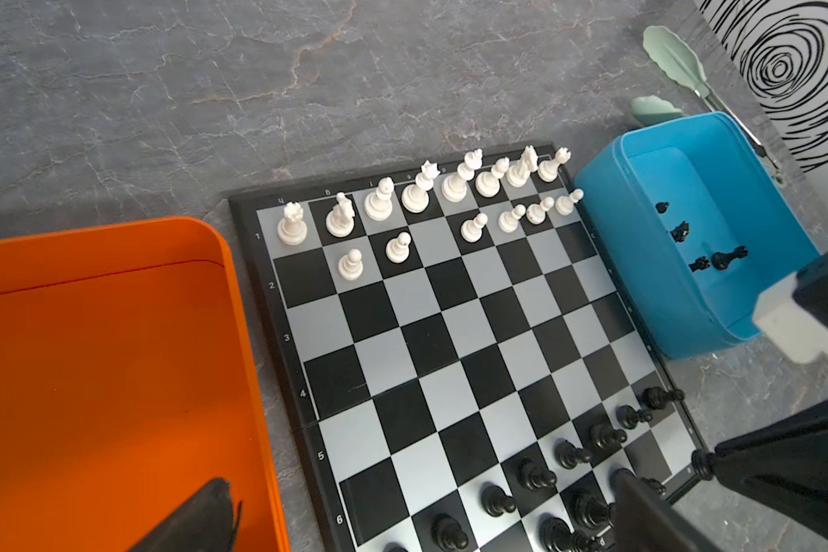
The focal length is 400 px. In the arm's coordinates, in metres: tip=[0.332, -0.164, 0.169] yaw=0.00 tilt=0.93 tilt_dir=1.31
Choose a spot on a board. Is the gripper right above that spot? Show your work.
Board: pixel (455, 361)
Spot straight below the gripper: (335, 478)
Error right in the picture ~ 0.073 m
Error up in the picture ~ 0.063 m
Picture right, in the arm's axes = (cos(yaw), sin(yaw)) = (cos(0.00), sin(0.00)) = (1.000, 0.000)
Picture up, in the arm's axes = (-sin(yaw), cos(yaw)) = (0.000, 1.000)
Move = error right * picture right + error up * picture up = 0.073 * (1.000, 0.000) + 0.063 * (0.000, 1.000) = (0.073, 0.063) m
Goal = tip + move = (0.332, -0.164) + (0.073, 0.063) = (0.405, -0.101) m
Length of the move = sqrt(0.073**2 + 0.063**2) = 0.096 m
Lined up (within 0.02 m)? 0.096 >= 0.02, so no
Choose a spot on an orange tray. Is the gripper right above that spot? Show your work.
Orange tray: pixel (54, 373)
Spot straight below the gripper: (335, 478)
Error right in the picture ~ -0.144 m
Error up in the picture ~ 0.048 m
Picture right, in the arm's axes = (cos(yaw), sin(yaw)) = (cos(0.00), sin(0.00)) = (1.000, 0.000)
Picture up, in the arm's axes = (-sin(yaw), cos(yaw)) = (0.000, 1.000)
Move = error right * picture right + error up * picture up = -0.144 * (1.000, 0.000) + 0.048 * (0.000, 1.000) = (-0.144, 0.048) m
Goal = tip + move = (0.332, -0.164) + (-0.144, 0.048) = (0.188, -0.116) m
Length of the move = sqrt((-0.144)**2 + 0.048**2) = 0.152 m
Lined up (within 0.02 m)? 0.152 >= 0.02, so no
